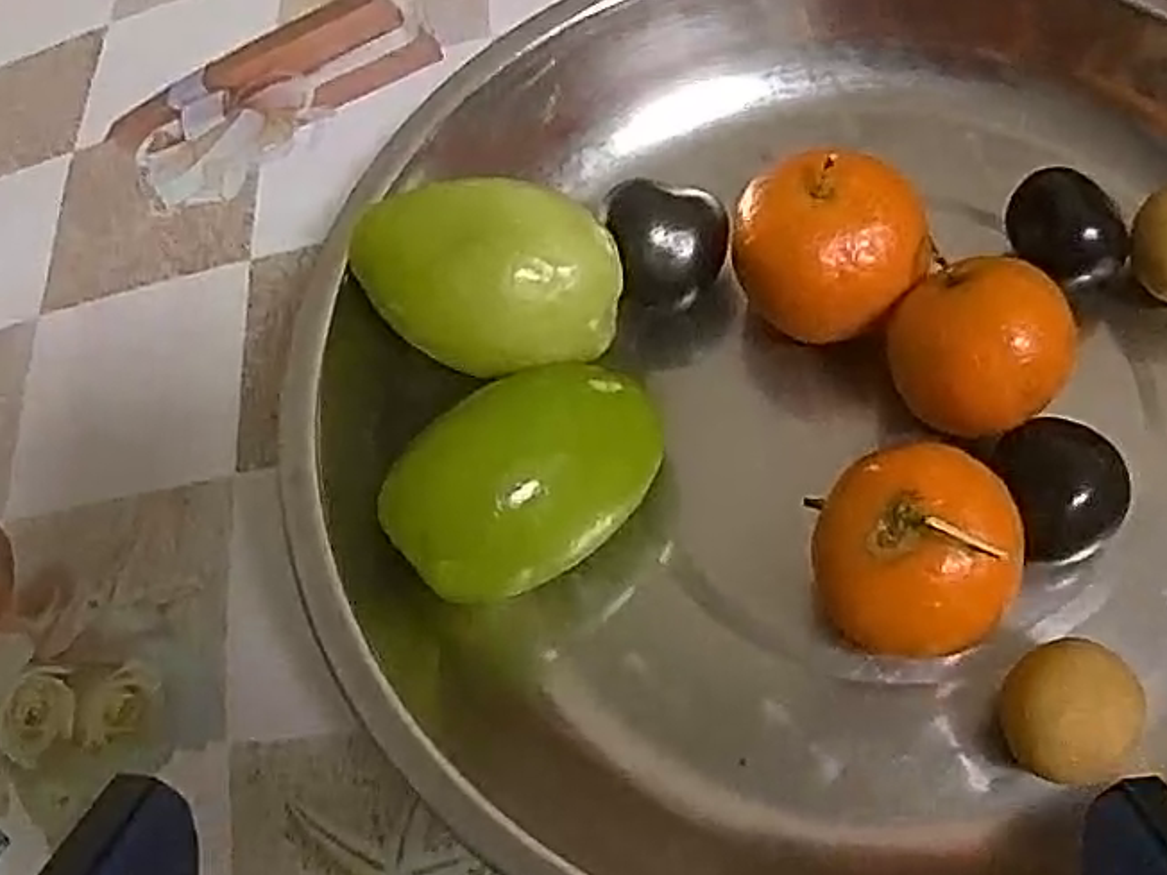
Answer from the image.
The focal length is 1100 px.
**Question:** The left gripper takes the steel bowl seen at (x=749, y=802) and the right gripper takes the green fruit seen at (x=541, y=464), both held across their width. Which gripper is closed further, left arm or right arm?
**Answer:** right arm

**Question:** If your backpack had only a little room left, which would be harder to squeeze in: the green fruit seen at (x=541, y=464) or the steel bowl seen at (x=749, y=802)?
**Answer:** the steel bowl

